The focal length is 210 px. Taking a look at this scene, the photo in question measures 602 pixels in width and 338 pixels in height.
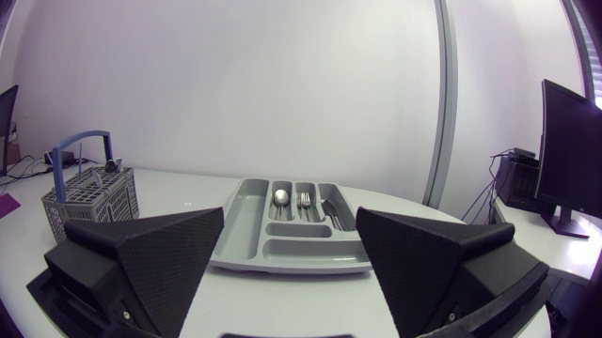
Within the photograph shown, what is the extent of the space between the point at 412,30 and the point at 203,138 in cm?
99.9

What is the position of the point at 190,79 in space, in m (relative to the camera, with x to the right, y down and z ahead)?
(-0.388, -0.302, 0.711)

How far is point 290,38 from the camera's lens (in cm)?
70.4

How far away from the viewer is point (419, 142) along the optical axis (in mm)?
822

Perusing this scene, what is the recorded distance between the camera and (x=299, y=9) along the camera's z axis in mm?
677

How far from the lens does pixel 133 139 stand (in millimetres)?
740

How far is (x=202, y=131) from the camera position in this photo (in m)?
0.76

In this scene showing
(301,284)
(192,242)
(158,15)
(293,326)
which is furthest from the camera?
(158,15)

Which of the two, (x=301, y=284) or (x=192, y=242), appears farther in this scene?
(x=301, y=284)

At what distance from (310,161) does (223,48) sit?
0.55 meters

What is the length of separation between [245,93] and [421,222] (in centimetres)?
75.9

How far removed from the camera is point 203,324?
0.19m

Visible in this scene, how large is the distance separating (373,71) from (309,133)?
14.14 inches

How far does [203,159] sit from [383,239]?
804 mm

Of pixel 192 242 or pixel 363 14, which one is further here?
pixel 363 14

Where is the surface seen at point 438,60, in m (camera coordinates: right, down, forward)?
(0.680, -0.455, 0.746)

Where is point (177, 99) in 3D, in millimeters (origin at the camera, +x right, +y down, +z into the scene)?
(-446, -227, 724)

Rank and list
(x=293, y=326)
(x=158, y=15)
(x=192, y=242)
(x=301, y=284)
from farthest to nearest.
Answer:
1. (x=158, y=15)
2. (x=301, y=284)
3. (x=293, y=326)
4. (x=192, y=242)

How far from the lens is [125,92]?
0.69m

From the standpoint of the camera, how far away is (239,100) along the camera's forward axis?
2.446 feet

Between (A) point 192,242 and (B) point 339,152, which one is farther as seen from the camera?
(B) point 339,152

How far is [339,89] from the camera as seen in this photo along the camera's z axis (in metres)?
0.76

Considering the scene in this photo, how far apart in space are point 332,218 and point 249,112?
47.5 cm
